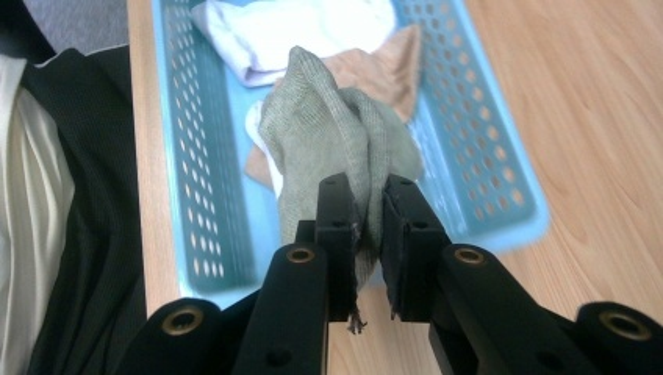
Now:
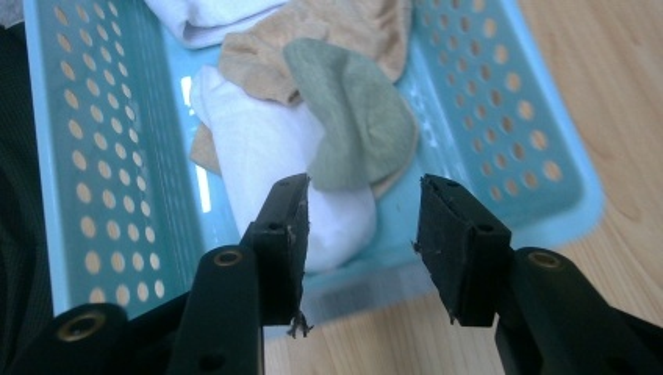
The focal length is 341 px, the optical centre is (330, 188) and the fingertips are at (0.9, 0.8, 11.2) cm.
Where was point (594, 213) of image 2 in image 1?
[544, 225]
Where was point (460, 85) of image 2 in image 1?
[455, 131]
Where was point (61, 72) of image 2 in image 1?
[176, 104]
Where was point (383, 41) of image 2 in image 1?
[398, 92]
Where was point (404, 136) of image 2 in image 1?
[412, 166]
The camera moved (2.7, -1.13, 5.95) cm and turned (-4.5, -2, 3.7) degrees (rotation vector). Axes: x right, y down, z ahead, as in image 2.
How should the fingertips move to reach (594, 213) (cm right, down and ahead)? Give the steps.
Same point in image 1: (544, 225)
Lens distortion: small
With the camera's turn undone = (544, 225) rotated by (4.5, 2, -3.7) degrees = (561, 184)
Parallax in x = 561 - 594 = -33 px
Pixels from centre = 561 - 330 = 231 px
Depth = (focal length * move right - pixels from centre * move ahead) / parallax = (341 * 2.7 - 231 * 5.95) / (-33) = (920.7 - 1374.45) / (-33) = -453.75 / (-33) = 13.8 cm
Right of the camera: about 10.9 cm
Down from the camera: about 1.0 cm
Offset = (right, down, depth) - fingertips = (10.9, 1.0, 13.8) - (0.9, 0.8, 11.2) = (10.0, 0.2, 2.6) cm
Would the fingertips close on that exact spot? no
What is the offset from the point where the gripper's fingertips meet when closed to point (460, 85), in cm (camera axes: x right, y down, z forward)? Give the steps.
Same point in image 1: (455, 131)
Lens distortion: small
With the camera's turn undone = (455, 131) rotated by (4.5, 2, -3.7) degrees = (466, 93)
Parallax in y = 93 - 85 = 8 px, too small to triangulate
Depth by eye: about 20.0 cm
Right of the camera = (x - centre x) * depth / focal length = (460 - 330) * 20.0 / 341 = 7.6 cm
Down from the camera = (y - centre y) * depth / focal length = (85 - 188) * 20.0 / 341 = -6.0 cm
Offset = (right, down, depth) - fingertips = (7.6, -6.0, 20.0) - (0.9, 0.8, 11.2) = (6.7, -6.8, 8.8) cm
Would the fingertips close on that exact spot? no
